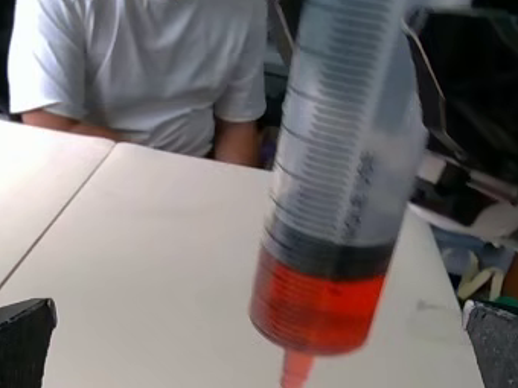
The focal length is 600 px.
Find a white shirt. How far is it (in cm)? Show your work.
Pixel: (116, 52)
Edges: (17, 0), (262, 59)
Apparent size = sqrt((262 - 17)^2 + (59 - 0)^2) = 252 px
Actual size: about 44.4 cm
Depth = focal length * actual size / apparent size = 600 * 44.4 / 252 = 105.7 cm
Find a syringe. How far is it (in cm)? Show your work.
Pixel: (352, 136)
Edges: (281, 134), (417, 168)
Apparent size = sqrt((417 - 281)^2 + (168 - 134)^2) = 140 px
Actual size: about 3.7 cm
Depth = focal length * actual size / apparent size = 600 * 3.7 / 140 = 15.9 cm
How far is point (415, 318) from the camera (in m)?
0.493
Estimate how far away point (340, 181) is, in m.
0.160
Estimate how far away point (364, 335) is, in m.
0.190
